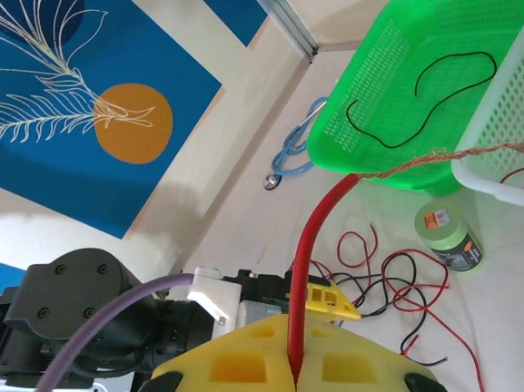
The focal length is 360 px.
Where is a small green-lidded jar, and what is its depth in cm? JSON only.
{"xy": [442, 228], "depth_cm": 37.1}
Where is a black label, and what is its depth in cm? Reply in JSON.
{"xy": [460, 259], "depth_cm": 40.1}
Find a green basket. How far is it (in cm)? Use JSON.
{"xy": [429, 24], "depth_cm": 63.3}
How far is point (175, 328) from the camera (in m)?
0.26
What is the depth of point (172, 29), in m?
0.72
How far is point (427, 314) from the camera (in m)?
0.44
